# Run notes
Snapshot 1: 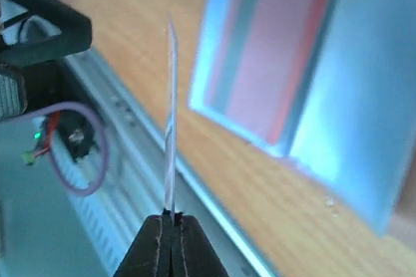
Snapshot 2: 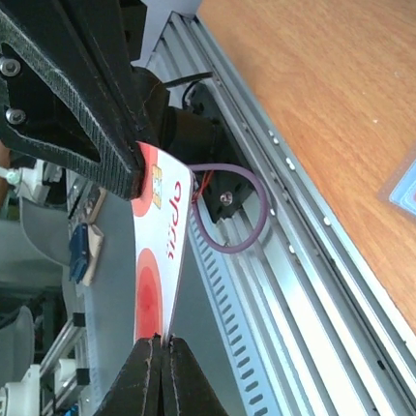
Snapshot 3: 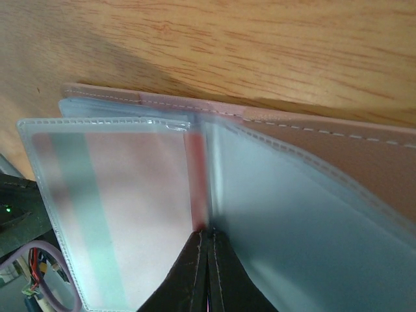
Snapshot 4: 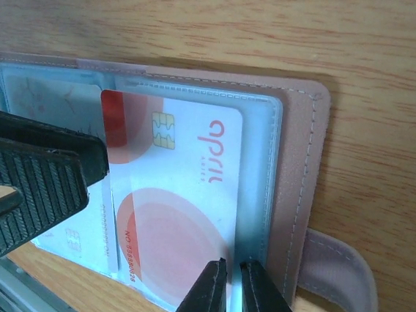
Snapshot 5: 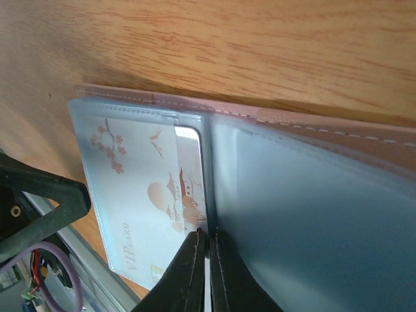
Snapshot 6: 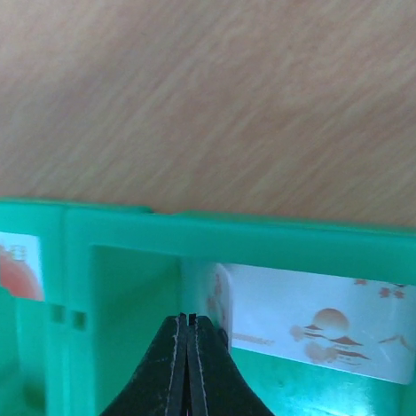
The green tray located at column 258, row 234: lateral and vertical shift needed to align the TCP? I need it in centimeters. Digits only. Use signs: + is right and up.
[1.7, 3.0]

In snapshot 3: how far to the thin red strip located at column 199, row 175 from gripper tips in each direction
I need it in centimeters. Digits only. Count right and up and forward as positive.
[-0.3, 2.8, 0.4]

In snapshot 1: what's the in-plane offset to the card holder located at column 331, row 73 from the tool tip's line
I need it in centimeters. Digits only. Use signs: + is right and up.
[6.9, 0.7]

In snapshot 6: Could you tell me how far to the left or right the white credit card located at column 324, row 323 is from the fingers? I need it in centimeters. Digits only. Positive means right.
5.3

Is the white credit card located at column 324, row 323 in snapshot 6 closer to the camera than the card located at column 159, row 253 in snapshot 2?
No

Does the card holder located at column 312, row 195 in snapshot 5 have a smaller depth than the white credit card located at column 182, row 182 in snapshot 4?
Yes

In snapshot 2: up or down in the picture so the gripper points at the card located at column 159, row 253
up

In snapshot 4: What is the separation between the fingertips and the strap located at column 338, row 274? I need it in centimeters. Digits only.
3.3

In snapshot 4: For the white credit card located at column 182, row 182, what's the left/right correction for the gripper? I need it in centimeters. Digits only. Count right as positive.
-1.7

